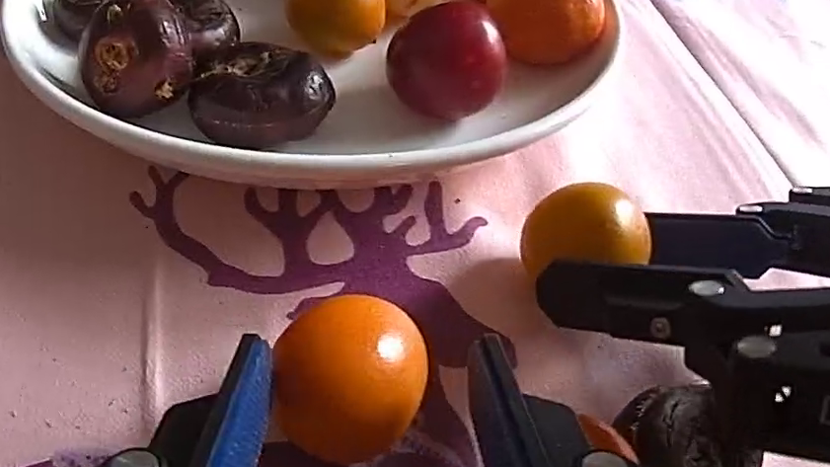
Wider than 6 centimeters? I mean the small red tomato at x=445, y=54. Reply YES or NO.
NO
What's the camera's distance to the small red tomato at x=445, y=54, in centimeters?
18.4 centimeters
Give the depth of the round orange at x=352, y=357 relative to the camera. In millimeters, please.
122 millimeters
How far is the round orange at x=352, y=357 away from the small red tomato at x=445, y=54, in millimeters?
103 millimeters
